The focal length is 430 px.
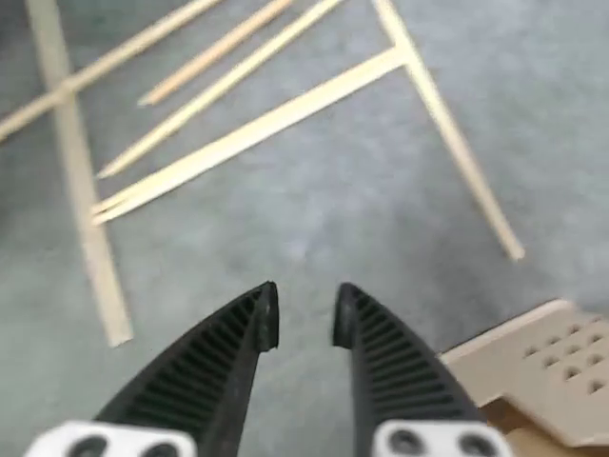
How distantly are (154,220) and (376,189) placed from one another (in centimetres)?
13.4

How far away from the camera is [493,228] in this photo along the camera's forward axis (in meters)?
0.291

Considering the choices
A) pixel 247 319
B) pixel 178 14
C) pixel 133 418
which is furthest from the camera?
pixel 178 14

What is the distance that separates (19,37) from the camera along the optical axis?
23.2 cm

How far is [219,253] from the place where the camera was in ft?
0.837

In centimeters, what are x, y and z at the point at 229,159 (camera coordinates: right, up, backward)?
(-4.0, 3.7, -25.1)

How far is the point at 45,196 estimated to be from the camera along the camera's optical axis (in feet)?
0.781

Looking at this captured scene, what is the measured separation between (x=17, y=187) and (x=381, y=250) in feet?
0.693

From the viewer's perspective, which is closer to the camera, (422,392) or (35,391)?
(422,392)

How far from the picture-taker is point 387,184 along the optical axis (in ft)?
0.896

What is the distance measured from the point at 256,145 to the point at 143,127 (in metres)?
0.063

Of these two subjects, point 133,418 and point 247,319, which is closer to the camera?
point 133,418

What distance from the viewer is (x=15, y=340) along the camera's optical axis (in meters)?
0.243

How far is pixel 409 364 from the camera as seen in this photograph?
0.096 metres

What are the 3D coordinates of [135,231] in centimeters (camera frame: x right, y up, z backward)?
(-9.2, -0.4, -24.4)

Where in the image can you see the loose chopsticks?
(258,129)

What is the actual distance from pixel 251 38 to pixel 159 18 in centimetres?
5.1

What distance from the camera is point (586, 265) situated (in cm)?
30.9
